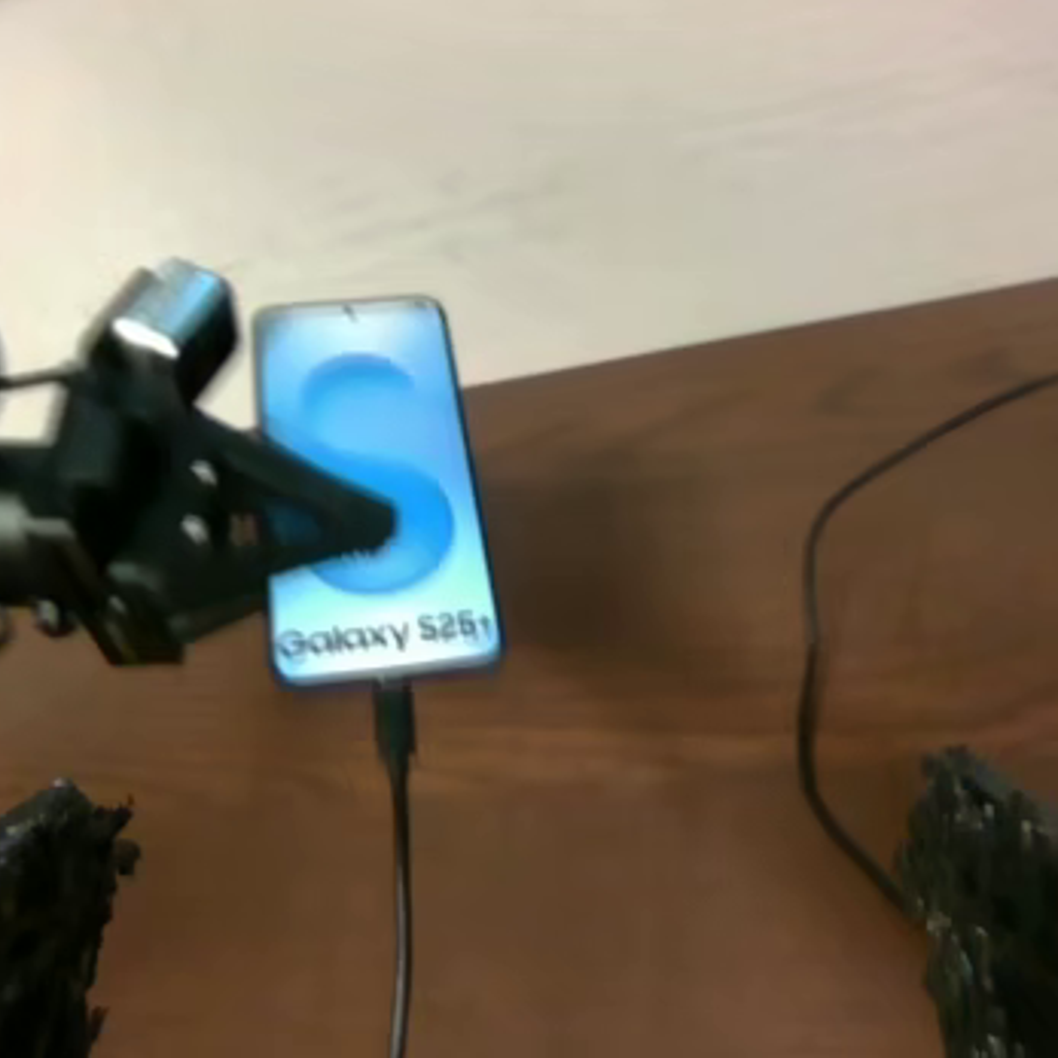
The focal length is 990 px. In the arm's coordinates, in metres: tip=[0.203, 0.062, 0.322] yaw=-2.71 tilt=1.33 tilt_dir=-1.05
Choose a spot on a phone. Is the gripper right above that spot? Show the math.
Phone: at (382, 614)
Going straight down, the gripper lands: below the picture
Gap right in the picture ≈ -0.076 m
Gap up in the picture ≈ 0.175 m
Picture right, in the arm's axes = (cos(yaw), sin(yaw)) = (cos(-2.71), sin(-2.71)) = (-0.908, -0.418)
Picture up, in the arm's axes = (-sin(yaw), cos(yaw)) = (0.418, -0.908)
Move = gap right · picture right + gap up · picture up = -0.076 · (-0.908, -0.418) + 0.175 · (0.418, -0.908) = (0.142, -0.127) m
New position = tip + move = (0.203, 0.062) + (0.142, -0.127) = (0.345, -0.065) m
Length of the move = √(0.142² + (-0.127)²) = 0.191 m
Lined up (within 0.02 m)? 0.191 ≥ 0.02, so no
